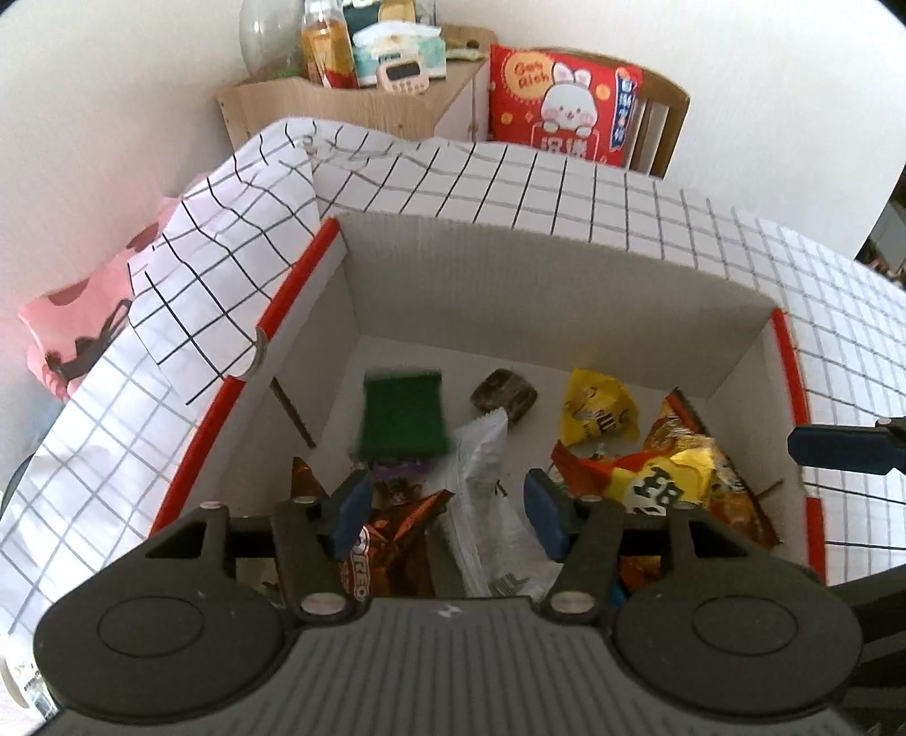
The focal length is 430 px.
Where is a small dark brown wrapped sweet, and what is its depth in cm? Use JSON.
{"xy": [504, 391], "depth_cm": 25.5}
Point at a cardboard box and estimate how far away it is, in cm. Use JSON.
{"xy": [544, 265], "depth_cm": 22.9}
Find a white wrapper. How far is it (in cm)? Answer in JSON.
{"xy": [481, 453], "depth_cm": 21.6}
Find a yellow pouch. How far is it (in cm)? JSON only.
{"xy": [597, 410], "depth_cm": 24.0}
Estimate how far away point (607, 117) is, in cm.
76.5
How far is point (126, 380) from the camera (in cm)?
26.7
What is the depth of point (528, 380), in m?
0.285
